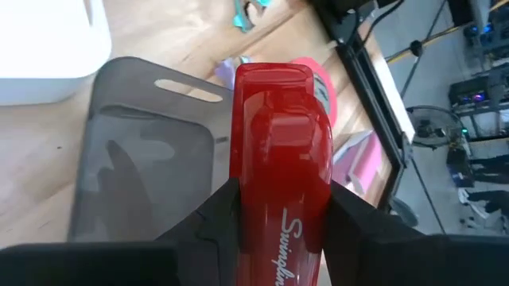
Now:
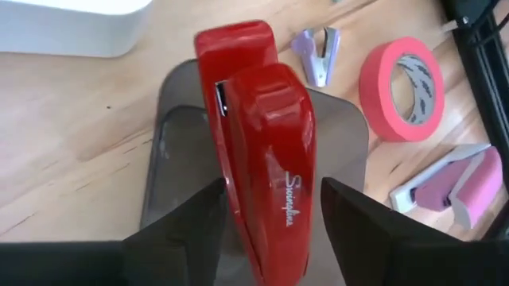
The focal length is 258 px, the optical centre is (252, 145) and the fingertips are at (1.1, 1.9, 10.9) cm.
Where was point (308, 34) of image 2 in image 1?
[228, 63]
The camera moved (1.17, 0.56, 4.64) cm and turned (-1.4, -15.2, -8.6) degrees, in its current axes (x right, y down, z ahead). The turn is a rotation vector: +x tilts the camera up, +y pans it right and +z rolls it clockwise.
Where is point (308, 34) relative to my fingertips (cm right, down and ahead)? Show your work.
In image 1: (228, 63)
Lens distortion: small
Without the rotation = (228, 63) rotated by (1.4, 15.2, 8.6) degrees = (310, 57)
Parallax in y = 57 - 34 = 23 px
Pixels from centre = 57 - 145 = -88 px
Depth = (focal length * move down - pixels from centre * move ahead) / parallax = (258 * 0.56 - (-88) * 4.64) / 23 = (144.48 - (-408.32)) / 23 = 552.8 / 23 = 24.0 cm
Right of the camera = (x - centre x) * depth / focal length = (308 - 252) * 24.0 / 258 = 5.2 cm
Down from the camera = (y - centre y) * depth / focal length = (34 - 145) * 24.0 / 258 = -10.3 cm
Offset = (right, down, depth) - fingertips = (5.2, -10.3, 24.0) - (1.1, 1.9, 10.9) = (4.1, -12.2, 13.1) cm
If I closed now, would that point be between the fingertips? no
